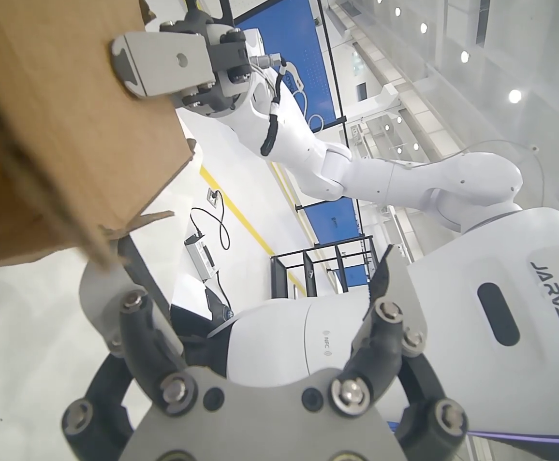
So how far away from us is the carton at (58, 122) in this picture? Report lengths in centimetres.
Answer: The carton at (58, 122) appears at a camera distance of 5 centimetres.
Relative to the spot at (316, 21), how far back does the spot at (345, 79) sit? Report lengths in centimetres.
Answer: The distance from the camera to the spot at (345, 79) exceeds that to the spot at (316, 21) by 282 centimetres.
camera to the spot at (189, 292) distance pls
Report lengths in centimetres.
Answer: The camera is separated from the spot at (189, 292) by 79 centimetres.
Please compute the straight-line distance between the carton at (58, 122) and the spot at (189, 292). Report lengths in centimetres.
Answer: In the real scene, the carton at (58, 122) and the spot at (189, 292) are separated by 82 centimetres, point to point.
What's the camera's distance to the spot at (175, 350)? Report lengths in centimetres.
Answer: The z-distance from the camera to the spot at (175, 350) is 7 centimetres.
